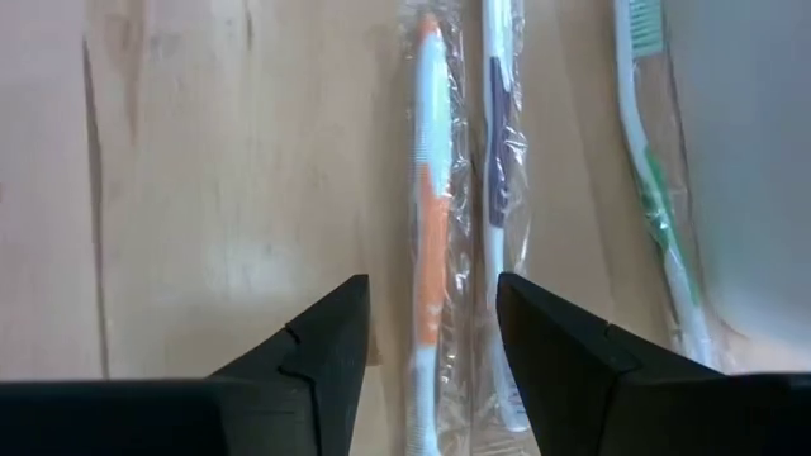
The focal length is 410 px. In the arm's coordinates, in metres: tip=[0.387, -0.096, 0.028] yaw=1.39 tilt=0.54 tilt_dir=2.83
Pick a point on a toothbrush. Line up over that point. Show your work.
Toothbrush: at (640, 33)
Spot straight below the gripper: (425, 295)
Offset right in the picture ≈ 0.083 m
Offset up in the picture ≈ 0.100 m
Picture right, in the arm's axes = (cos(yaw), sin(yaw)) = (cos(1.39), sin(1.39)) = (0.180, 0.984)
Picture up, in the arm's axes = (-sin(yaw), cos(yaw)) = (-0.984, 0.180)
Move = offset right * picture right + offset up * picture up = 0.083 * (0.180, 0.984) + 0.100 * (-0.984, 0.180) = (-0.083, 0.100) m
Target = tip + move = (0.387, -0.096) + (-0.083, 0.100) = (0.304, 0.004) m
Distance to move = sqrt((-0.083)^2 + 0.100^2) = 0.130 m
Lined up before moving (within 0.02 m)? 0.130 >= 0.02, so no
